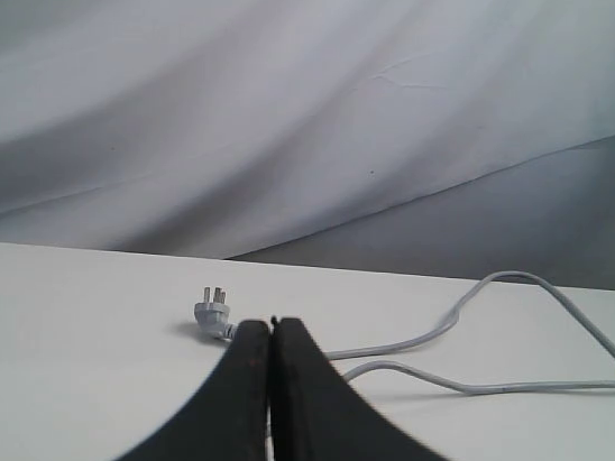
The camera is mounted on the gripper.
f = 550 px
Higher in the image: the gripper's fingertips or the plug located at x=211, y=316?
the plug located at x=211, y=316
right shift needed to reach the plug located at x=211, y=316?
no
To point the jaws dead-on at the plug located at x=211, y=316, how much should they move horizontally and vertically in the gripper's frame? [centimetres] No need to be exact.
left 5, down 19
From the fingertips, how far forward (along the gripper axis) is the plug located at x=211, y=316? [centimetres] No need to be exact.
37
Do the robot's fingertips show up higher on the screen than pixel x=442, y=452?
yes
